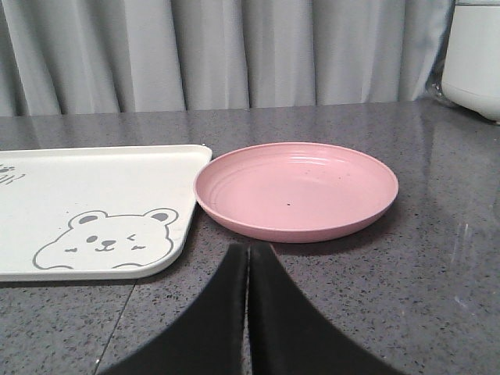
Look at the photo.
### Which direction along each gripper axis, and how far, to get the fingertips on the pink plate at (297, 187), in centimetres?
The TCP reaches the pink plate at (297, 187) after a tool-frame translation of 5.5 cm right, 8.8 cm down and 27.6 cm forward.

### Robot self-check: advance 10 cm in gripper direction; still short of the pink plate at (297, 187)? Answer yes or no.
Yes.

